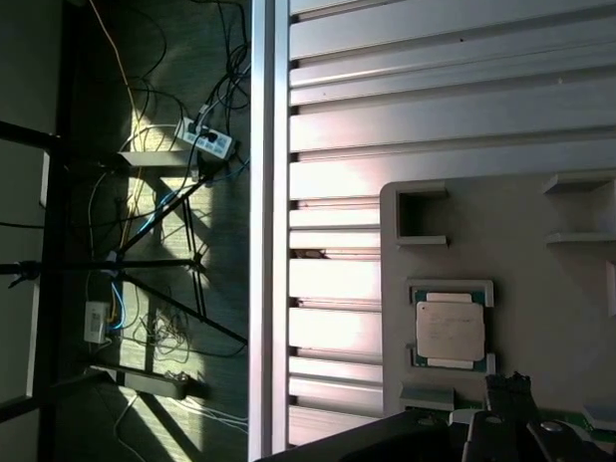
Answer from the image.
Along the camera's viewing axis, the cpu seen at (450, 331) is 10.7 inches out.
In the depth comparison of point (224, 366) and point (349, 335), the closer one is point (349, 335).
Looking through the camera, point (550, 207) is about 10.5 inches away.
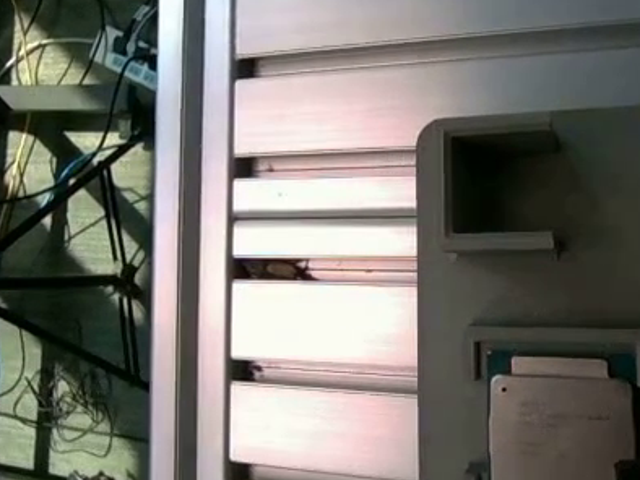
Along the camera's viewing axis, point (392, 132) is 9.5 inches out.
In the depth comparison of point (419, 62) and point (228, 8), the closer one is point (419, 62).
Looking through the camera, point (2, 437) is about 50.7 inches away.
